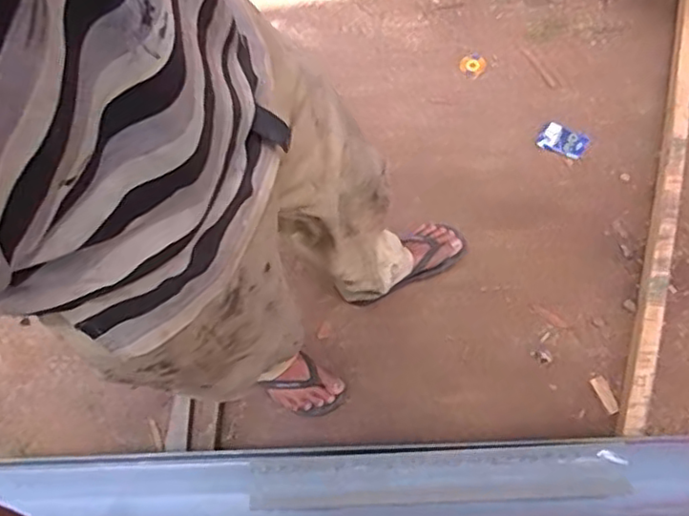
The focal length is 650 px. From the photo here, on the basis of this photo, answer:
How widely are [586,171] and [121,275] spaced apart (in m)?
1.202

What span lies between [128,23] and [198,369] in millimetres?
402

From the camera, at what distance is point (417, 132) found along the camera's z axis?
59.06 inches

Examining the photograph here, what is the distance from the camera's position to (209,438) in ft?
4.118

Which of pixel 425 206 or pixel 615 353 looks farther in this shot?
pixel 425 206

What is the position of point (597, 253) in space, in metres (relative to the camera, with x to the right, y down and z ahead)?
(0.531, -0.010, 1.356)

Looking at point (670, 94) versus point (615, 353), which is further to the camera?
point (670, 94)

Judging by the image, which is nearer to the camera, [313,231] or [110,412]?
[313,231]

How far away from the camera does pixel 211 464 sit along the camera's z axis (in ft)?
3.814

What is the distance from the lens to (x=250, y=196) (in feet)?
1.881

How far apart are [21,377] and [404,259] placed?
82.0 cm

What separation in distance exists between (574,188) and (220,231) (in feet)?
3.496

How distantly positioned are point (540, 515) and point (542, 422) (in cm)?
21.8

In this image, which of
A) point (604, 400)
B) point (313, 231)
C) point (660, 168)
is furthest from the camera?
point (660, 168)

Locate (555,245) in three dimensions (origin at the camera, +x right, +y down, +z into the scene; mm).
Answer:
(448, -26, 1371)

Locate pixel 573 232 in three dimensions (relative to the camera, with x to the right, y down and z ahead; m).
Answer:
(0.487, -0.055, 1.380)

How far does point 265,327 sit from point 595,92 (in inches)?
45.38

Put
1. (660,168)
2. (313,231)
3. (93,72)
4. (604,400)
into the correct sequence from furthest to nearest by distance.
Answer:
(660,168), (604,400), (313,231), (93,72)

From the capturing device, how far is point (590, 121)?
1487mm

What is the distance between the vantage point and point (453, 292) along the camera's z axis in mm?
1350

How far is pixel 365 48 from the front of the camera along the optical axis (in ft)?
5.277

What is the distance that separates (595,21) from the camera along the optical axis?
159.7 cm

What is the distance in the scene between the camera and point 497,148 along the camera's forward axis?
1474mm
